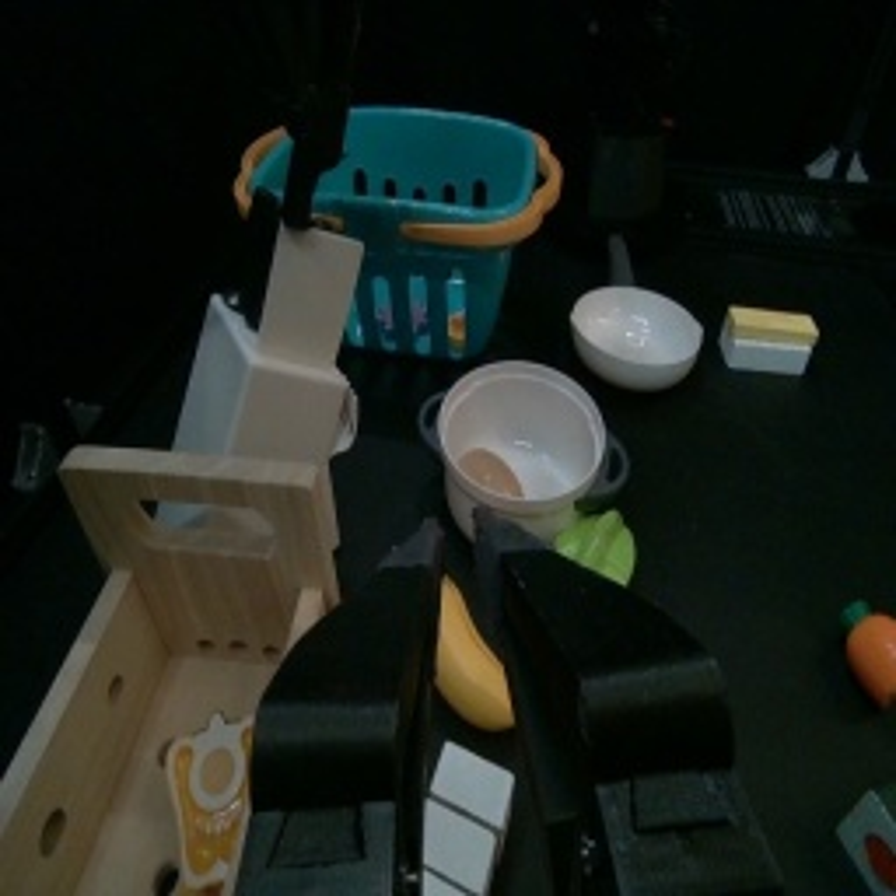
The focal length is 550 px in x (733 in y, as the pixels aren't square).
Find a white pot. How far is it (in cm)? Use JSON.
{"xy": [519, 449], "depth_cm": 43.4}
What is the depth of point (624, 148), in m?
0.614
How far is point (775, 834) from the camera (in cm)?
28.0
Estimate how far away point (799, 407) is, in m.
0.482
